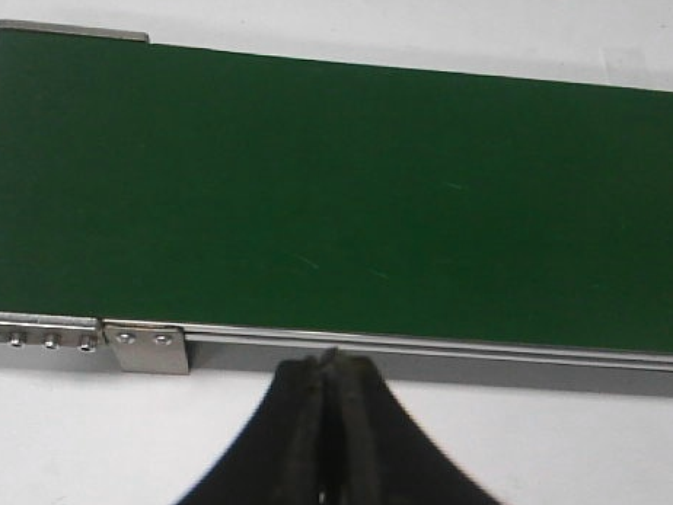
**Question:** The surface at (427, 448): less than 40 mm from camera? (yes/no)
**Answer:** no

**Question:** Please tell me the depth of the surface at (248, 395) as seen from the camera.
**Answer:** That's 36.4 cm.

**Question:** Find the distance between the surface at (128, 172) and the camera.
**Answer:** About 33.2 cm from the camera.

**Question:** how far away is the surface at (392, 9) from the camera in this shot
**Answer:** Somewhere near 48.5 cm.

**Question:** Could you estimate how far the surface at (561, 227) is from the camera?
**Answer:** The depth is 34.8 cm.

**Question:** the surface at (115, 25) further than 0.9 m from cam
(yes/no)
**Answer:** no

